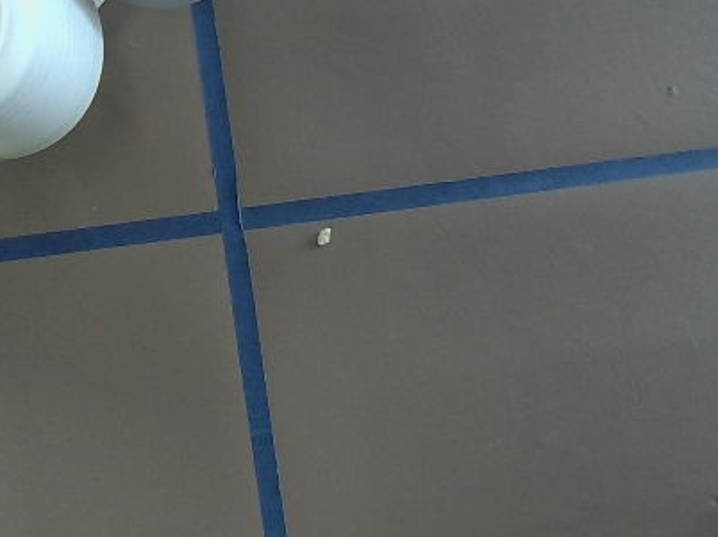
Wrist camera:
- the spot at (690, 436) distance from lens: 39 cm
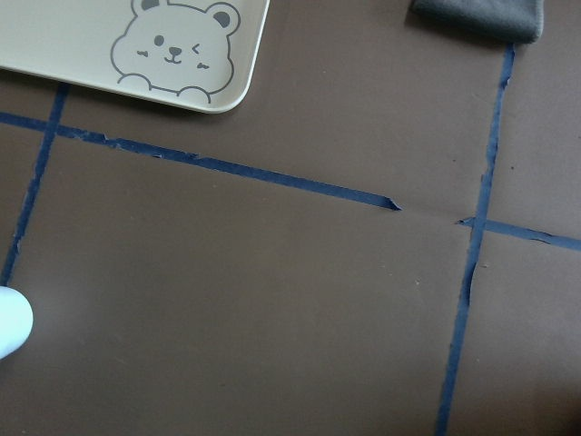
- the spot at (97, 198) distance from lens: 37 cm
